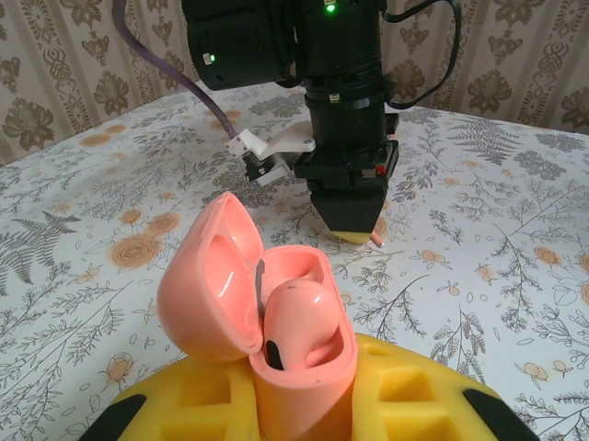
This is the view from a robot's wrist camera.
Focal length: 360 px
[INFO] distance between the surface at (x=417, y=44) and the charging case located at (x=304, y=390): 67 cm
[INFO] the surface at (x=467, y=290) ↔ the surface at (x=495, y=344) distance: 5 cm
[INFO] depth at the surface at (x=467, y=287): 29 cm
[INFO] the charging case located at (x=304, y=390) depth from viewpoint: 6 cm
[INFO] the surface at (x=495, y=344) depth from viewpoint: 25 cm
